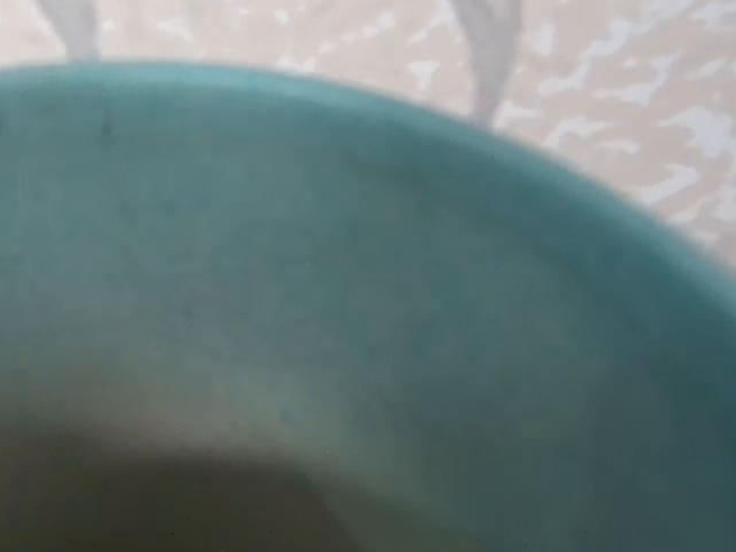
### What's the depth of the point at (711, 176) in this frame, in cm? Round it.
about 30cm

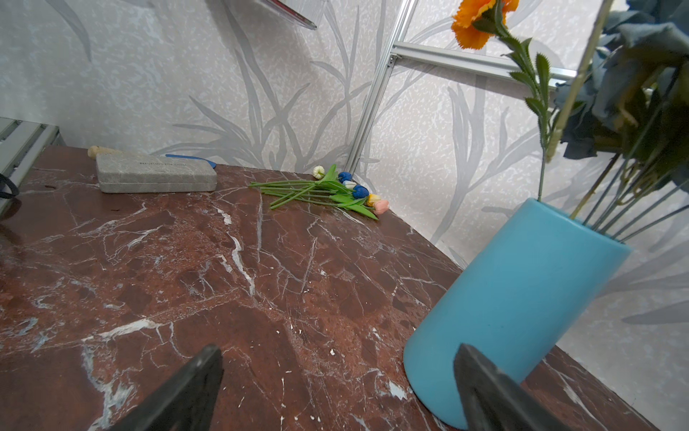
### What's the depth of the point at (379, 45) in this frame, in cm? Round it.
about 74cm

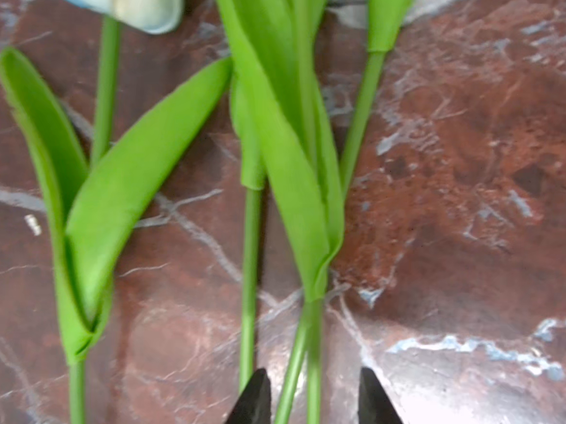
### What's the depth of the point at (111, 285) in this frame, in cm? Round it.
about 13cm

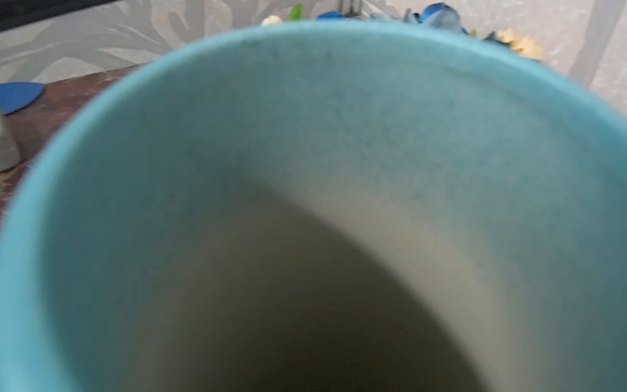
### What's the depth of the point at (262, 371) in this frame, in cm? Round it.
about 11cm

